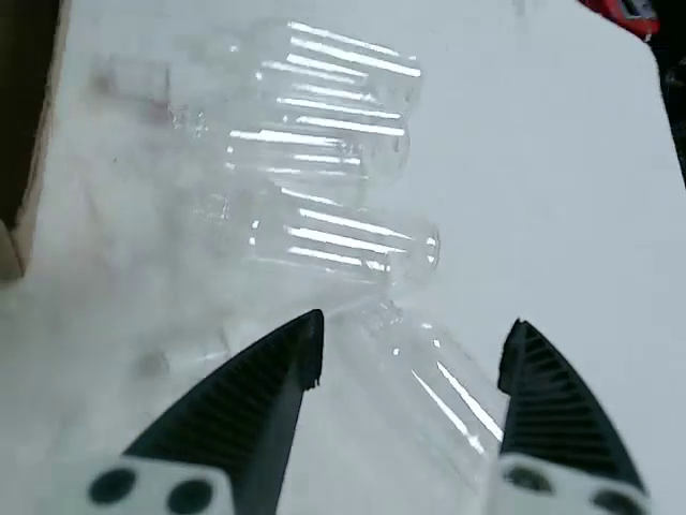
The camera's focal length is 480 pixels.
(1) For this image, determine the depth of the table at [557, 161].
Solution: 38.7 cm
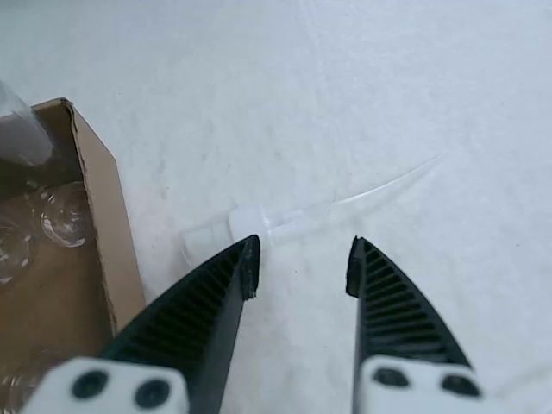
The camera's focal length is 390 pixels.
(2) For this image, determine the depth of the spot at pixel [71, 21].
Solution: 29.3 cm
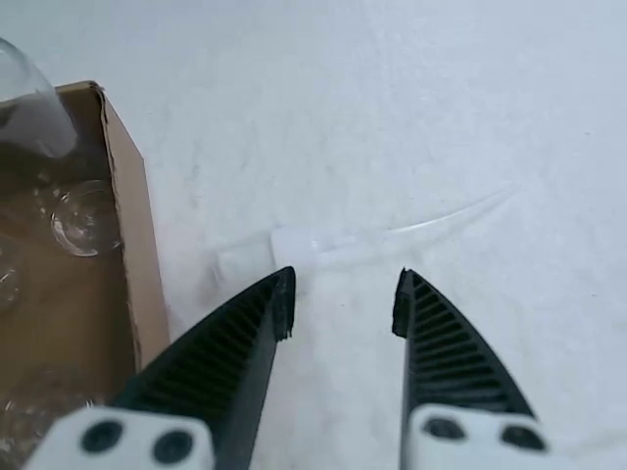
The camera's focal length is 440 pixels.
(3) For this image, determine the depth of the white table at [470, 117].
Solution: 25.0 cm
